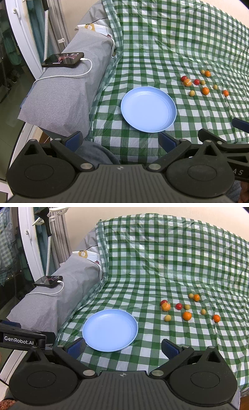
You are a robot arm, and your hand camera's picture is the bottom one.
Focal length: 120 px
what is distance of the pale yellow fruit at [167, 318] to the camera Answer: The depth is 0.433 m.
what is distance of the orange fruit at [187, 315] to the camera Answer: The depth is 0.423 m.
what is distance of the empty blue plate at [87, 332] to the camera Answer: The depth is 0.403 m.
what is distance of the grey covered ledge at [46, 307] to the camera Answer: The depth is 0.349 m.
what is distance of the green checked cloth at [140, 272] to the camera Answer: The depth is 0.688 m.
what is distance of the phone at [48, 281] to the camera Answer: The depth is 0.404 m.
